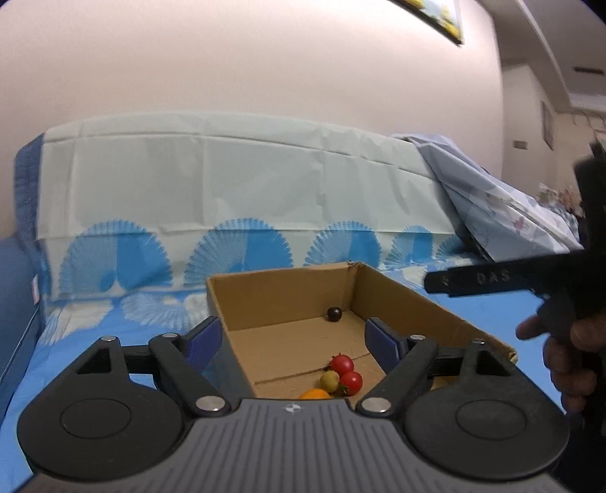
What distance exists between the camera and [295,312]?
1.657 ft

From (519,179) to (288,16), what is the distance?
9.455 feet

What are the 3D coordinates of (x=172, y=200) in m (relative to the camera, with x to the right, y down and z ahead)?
(-0.270, -0.119, 0.576)

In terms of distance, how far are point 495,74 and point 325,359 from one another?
91.13 inches

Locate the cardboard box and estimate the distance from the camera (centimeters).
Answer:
[402, 299], 43.1 centimeters

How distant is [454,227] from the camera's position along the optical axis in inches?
40.57

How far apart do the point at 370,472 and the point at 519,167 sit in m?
3.380

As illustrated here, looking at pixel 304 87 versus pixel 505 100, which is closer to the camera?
pixel 304 87

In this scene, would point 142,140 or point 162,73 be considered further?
point 162,73

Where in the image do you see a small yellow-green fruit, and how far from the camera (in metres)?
[329, 381], 0.341 metres

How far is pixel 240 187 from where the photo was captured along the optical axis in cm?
64.8

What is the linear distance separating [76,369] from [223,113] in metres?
0.684

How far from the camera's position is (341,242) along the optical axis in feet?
2.593

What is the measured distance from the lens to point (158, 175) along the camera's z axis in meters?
0.555

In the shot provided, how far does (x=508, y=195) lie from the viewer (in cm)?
80.1

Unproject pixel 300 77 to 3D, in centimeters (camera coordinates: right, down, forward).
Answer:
(1.7, -58.5, 80.2)

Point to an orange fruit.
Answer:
(314,394)

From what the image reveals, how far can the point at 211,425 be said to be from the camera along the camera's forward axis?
0.170 ft

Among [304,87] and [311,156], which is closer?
[311,156]

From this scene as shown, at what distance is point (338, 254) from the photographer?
790 millimetres
